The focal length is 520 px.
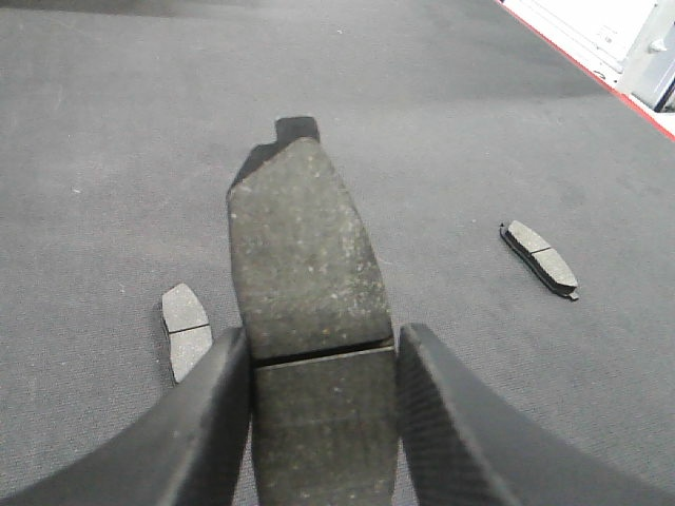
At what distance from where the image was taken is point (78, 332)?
1.370ft

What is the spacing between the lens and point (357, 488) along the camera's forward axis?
0.123m

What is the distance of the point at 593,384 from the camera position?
0.471 metres

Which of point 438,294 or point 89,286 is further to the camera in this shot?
point 438,294

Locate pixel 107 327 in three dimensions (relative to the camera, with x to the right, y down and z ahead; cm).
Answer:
(-17.7, 7.9, 42.5)

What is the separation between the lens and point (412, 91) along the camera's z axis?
32.51 inches

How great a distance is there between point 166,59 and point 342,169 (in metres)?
0.330

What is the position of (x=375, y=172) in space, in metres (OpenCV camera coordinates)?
(0.064, -0.071, 0.646)

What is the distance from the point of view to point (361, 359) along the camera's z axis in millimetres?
120

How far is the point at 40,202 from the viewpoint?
1.676 feet

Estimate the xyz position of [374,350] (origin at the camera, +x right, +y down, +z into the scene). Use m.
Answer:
(0.012, 0.028, 0.121)

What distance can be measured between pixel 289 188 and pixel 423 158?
58.0 cm

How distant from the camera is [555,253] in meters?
0.570

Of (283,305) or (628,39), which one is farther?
(628,39)

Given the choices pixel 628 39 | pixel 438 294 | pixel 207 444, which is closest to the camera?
pixel 207 444

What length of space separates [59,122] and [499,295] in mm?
525

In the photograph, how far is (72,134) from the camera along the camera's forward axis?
59.6 cm

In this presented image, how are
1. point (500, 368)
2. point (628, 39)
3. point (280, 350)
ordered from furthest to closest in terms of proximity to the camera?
1. point (628, 39)
2. point (500, 368)
3. point (280, 350)

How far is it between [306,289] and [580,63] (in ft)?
3.598

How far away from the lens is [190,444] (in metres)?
0.076

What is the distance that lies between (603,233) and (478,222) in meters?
0.162

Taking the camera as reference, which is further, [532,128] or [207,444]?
[532,128]

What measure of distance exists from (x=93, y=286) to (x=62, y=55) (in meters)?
0.422
